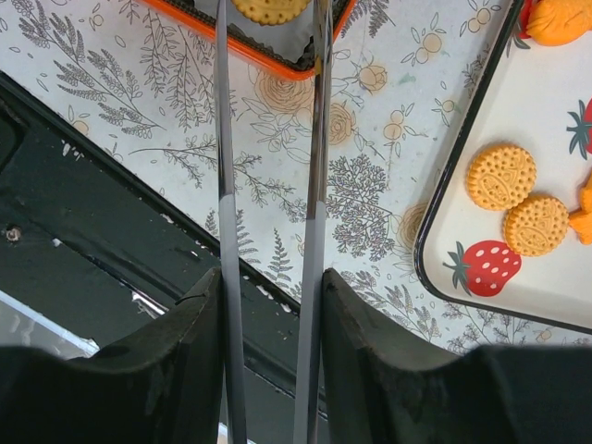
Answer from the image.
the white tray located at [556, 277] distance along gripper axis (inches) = 4
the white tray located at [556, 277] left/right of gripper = right
